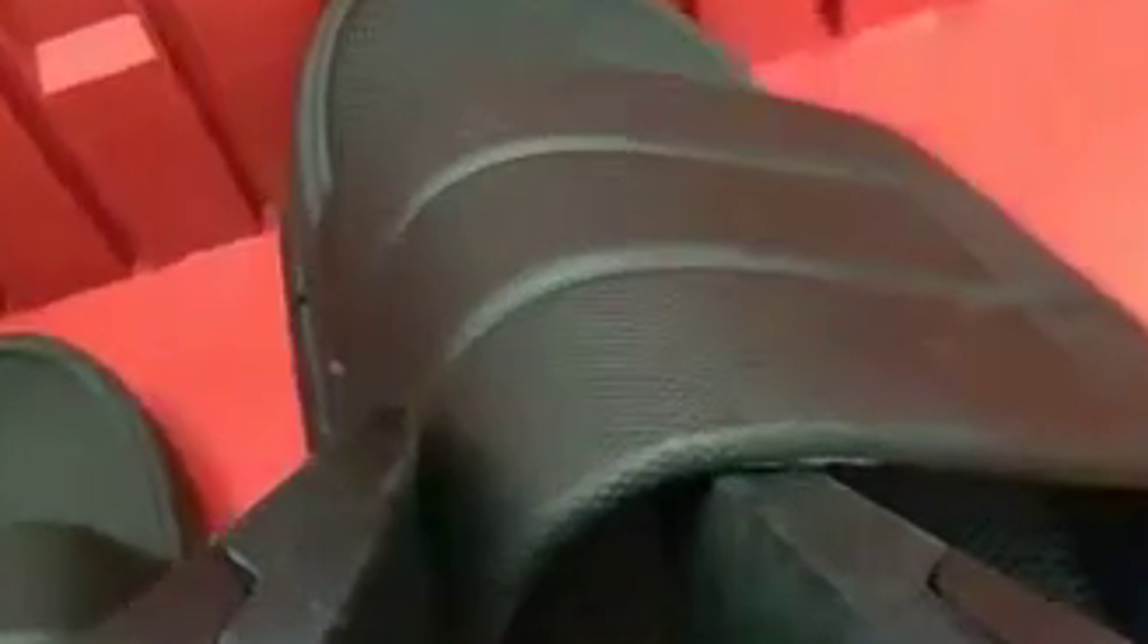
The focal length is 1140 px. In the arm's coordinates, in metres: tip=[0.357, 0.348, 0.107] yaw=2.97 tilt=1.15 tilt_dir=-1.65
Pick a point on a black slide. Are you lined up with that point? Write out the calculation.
Black slide: pixel (754, 323)
Going straight down, the gripper lands at: (516, 460)
Gap right in the image ≈ 0.024 m
Gap up in the image ≈ 0.004 m
Image right, in the arm's axes = (cos(yaw), sin(yaw)) = (cos(2.97), sin(2.97)) = (-0.985, 0.171)
Image up, in the arm's axes = (-sin(yaw), cos(yaw)) = (-0.171, -0.985)
Move = gap right * image right + gap up * image up = 0.024 * (-0.985, 0.171) + 0.004 * (-0.171, -0.985) = (-0.024, 0.000) m
Goal = tip + move = (0.357, 0.348) + (-0.024, 0.000) = (0.333, 0.348) m
Length of the move = sqrt((-0.024)^2 + 0.000^2) = 0.024 m
Lined up (within 0.02 m)? 0.024 >= 0.02, so no
